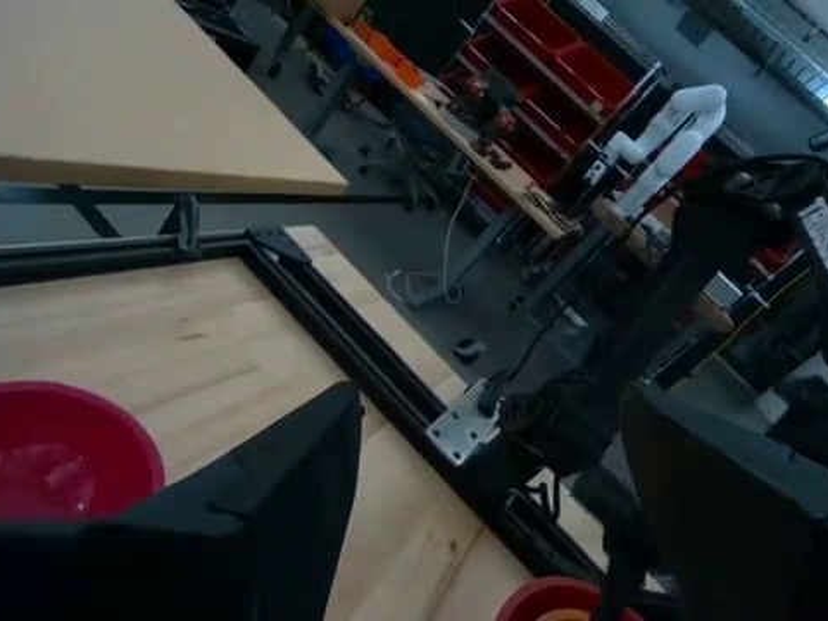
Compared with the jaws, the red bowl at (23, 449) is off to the left.
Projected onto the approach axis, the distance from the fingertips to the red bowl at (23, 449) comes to 16 centimetres.
